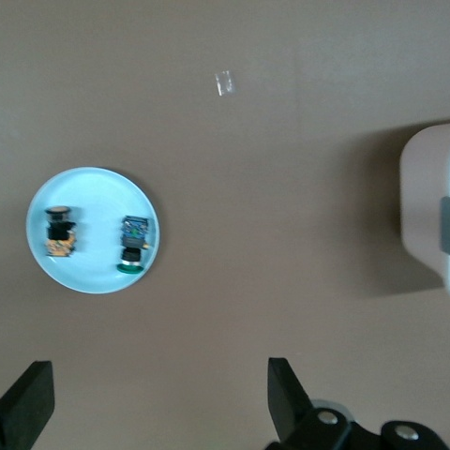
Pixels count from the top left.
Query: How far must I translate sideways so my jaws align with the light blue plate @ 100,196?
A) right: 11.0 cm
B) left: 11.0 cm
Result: B
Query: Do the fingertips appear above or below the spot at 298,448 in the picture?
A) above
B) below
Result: A
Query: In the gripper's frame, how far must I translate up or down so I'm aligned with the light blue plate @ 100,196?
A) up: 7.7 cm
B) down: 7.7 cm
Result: A
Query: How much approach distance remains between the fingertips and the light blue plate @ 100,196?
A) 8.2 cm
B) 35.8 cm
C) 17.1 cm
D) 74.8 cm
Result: B
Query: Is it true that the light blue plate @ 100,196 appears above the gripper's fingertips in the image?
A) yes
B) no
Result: A
